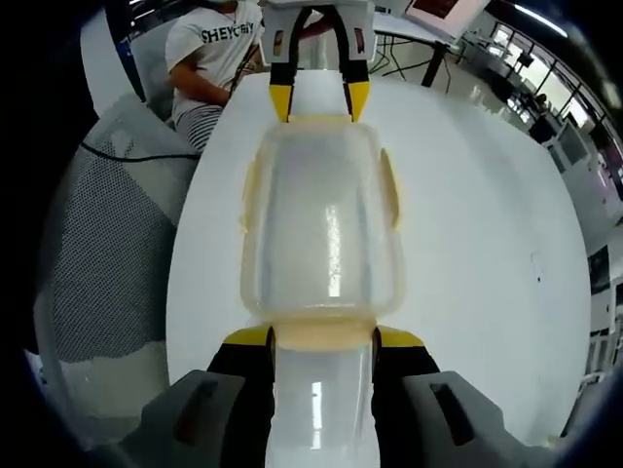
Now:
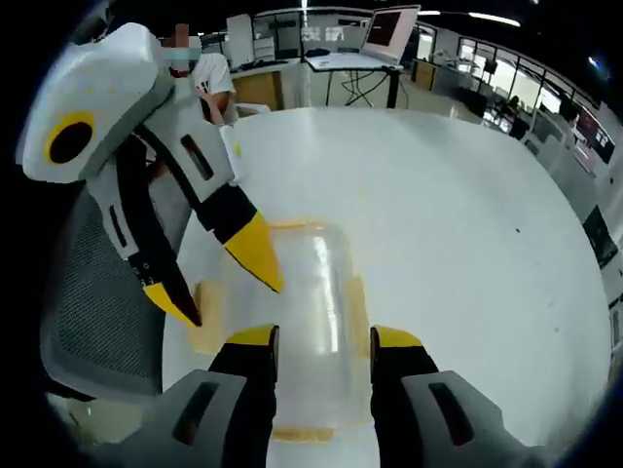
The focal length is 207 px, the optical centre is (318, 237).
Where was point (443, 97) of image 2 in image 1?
[468, 74]
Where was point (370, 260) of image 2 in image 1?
[400, 320]
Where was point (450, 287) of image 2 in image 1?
[467, 347]
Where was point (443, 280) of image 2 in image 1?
[463, 340]
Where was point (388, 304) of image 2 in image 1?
hidden
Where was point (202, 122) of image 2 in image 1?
moved
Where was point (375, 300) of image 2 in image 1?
hidden
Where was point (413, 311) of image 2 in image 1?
hidden
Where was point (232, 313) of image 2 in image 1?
hidden
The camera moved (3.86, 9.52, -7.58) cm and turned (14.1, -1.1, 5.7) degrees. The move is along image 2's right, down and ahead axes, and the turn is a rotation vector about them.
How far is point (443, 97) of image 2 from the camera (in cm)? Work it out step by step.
Match in image 1: (468, 74)
Lens distortion: too large to triangulate
Depth by eye: about 305.7 cm
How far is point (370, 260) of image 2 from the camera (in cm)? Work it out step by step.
Match in image 1: (400, 320)
Lens distortion: too large to triangulate
Depth by eye: about 24.3 cm
